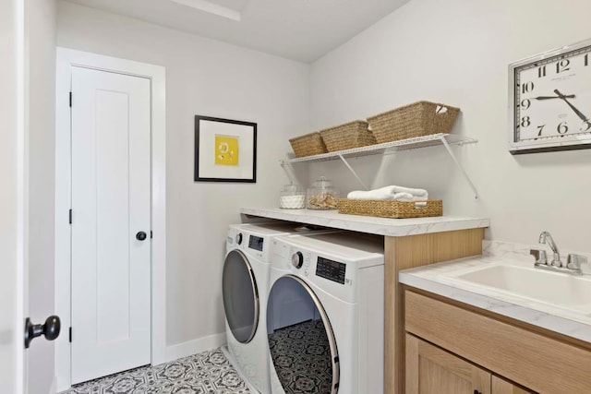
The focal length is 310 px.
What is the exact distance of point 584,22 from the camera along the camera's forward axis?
4.08ft

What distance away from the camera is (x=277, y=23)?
221 cm

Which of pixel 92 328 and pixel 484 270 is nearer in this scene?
pixel 484 270

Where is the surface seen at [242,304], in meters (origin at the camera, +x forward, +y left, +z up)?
(1.97, 0.34, -0.68)

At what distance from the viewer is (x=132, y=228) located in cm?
217

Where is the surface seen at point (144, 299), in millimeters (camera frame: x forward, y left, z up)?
(2205, 1077, -731)

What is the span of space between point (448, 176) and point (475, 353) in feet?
3.32

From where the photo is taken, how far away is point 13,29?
0.56 meters

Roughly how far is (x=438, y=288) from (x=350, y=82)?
180cm

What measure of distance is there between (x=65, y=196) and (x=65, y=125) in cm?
44

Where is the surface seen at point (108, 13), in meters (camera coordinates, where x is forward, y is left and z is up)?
(2.07, 1.25, 1.23)

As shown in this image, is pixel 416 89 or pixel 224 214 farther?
pixel 224 214

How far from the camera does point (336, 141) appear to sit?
218 centimetres

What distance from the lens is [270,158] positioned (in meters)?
2.71

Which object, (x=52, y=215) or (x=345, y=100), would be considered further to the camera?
(x=345, y=100)

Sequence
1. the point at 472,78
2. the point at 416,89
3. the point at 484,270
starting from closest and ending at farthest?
the point at 484,270 → the point at 472,78 → the point at 416,89

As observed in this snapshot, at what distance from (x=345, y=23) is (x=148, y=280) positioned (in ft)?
7.57

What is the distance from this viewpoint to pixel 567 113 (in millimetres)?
1278

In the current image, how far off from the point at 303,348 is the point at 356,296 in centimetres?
46

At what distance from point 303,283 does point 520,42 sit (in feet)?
4.91

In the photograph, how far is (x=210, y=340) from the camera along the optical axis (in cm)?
242

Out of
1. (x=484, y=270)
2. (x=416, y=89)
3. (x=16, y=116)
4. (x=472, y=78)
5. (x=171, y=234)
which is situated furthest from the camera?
(x=171, y=234)

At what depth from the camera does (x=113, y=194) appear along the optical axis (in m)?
2.10
